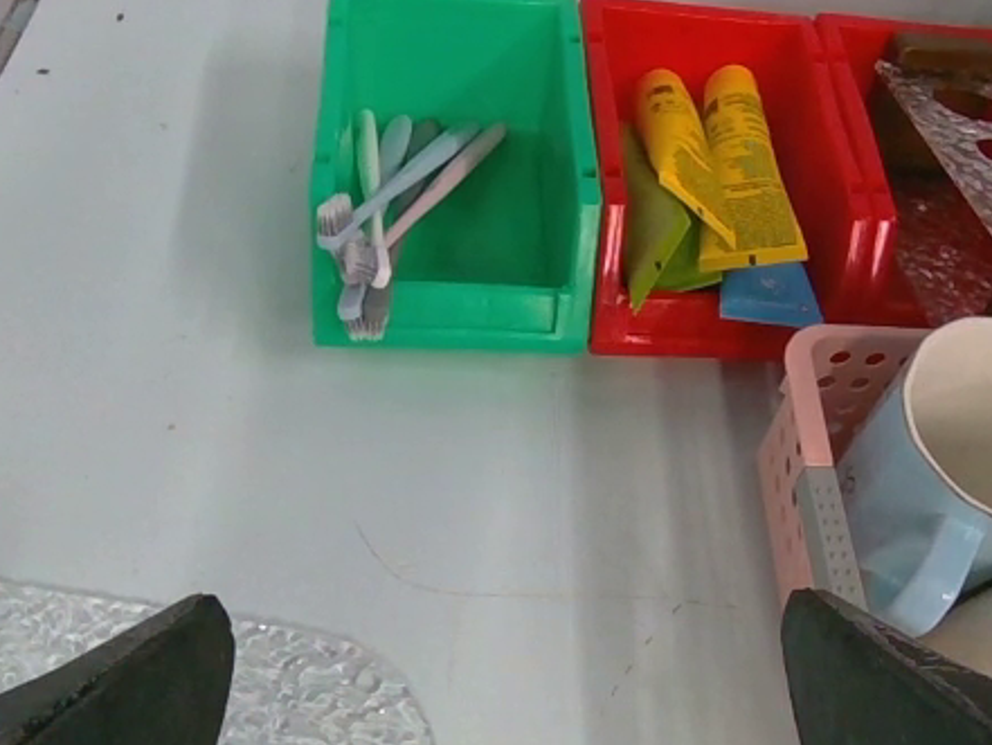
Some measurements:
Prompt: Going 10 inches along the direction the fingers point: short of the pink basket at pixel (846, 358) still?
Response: no

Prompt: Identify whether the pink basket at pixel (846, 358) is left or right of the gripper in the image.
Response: right

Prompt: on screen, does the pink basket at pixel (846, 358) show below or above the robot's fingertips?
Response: above

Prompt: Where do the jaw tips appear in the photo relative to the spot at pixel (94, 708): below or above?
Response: above

